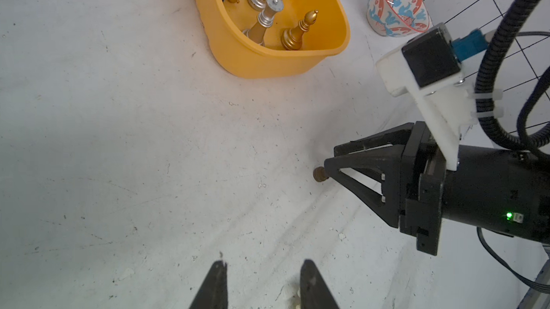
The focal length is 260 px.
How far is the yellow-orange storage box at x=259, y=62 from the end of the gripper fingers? About 18.4 cm
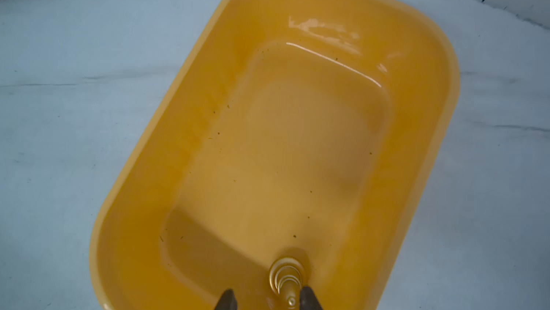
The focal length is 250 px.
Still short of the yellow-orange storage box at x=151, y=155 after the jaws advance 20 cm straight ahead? No
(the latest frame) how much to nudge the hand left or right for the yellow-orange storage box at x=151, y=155 Left 7.9 cm
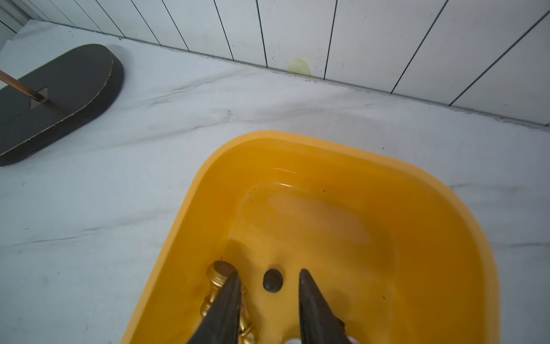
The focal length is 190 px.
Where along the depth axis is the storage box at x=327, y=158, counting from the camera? About 12.9 cm
